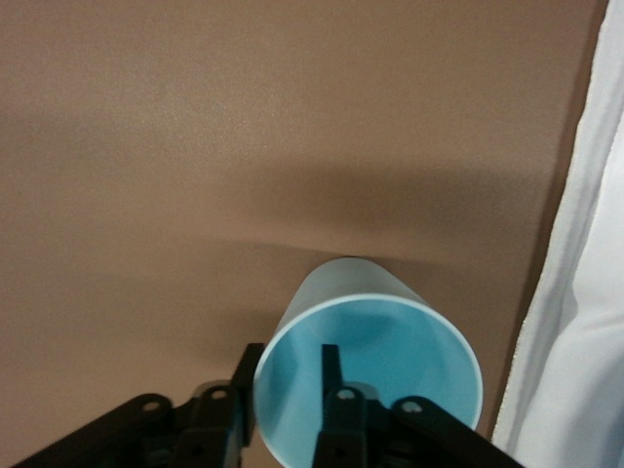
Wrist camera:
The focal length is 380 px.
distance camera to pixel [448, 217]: 194 mm.
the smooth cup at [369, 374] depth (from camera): 188 mm.
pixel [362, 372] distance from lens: 191 mm.
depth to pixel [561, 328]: 205 mm.
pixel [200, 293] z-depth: 202 mm.
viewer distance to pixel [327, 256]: 198 mm.
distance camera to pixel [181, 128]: 184 mm.
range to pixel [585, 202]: 192 mm.
